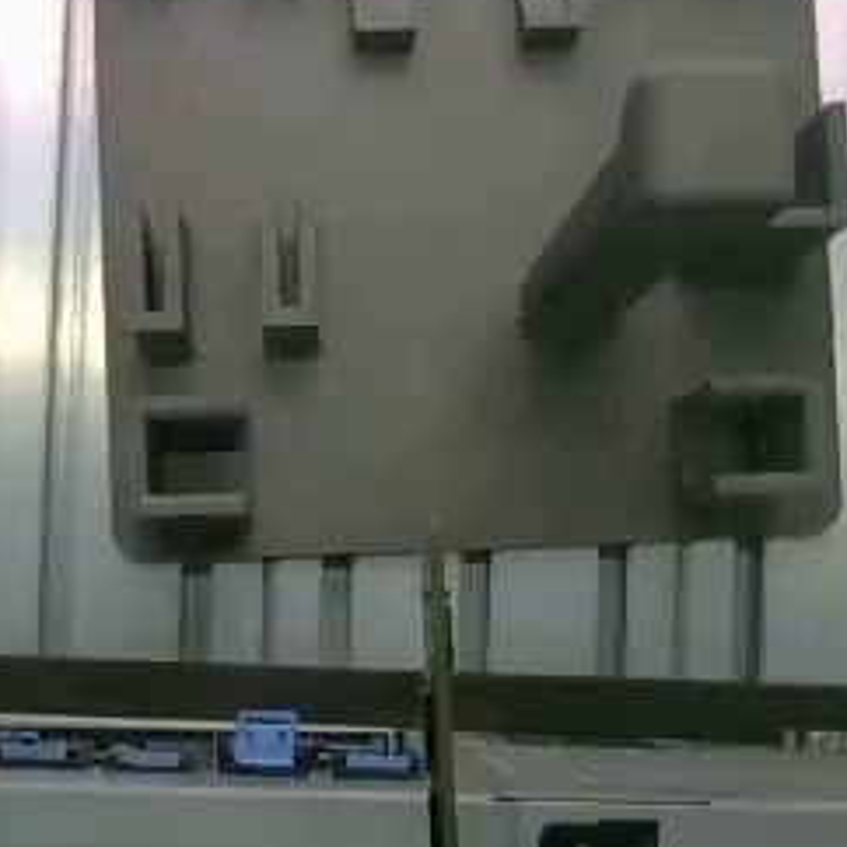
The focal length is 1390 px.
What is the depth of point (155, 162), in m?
0.388
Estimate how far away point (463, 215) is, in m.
0.391
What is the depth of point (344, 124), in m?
0.390
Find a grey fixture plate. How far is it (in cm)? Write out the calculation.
Pixel: (369, 75)
Endpoints: (102, 173), (844, 146)
Size in pixels = sqrt((844 - 102)^2 + (173 - 146)^2) = 742 px
Physical size ≈ 20.0 cm
Depth = focal length * physical size / size in pixels = 1390 * 20.0 / 742 = 37.5 cm
